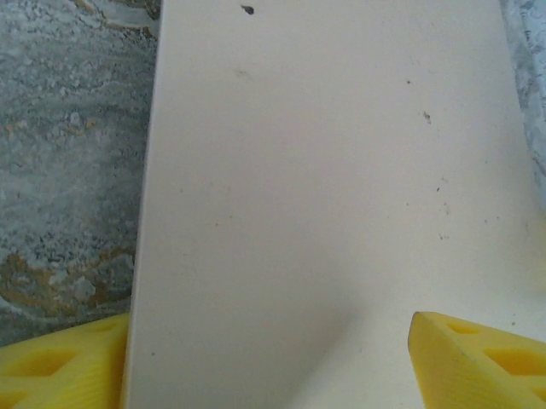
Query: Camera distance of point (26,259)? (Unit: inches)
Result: about 3.2 inches
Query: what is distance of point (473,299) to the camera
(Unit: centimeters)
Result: about 13.8 centimeters
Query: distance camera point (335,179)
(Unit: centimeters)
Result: about 11.9 centimeters
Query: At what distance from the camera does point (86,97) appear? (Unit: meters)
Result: about 0.092 meters
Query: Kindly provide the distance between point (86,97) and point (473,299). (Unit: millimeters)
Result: about 158 millimeters
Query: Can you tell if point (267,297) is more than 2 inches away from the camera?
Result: yes
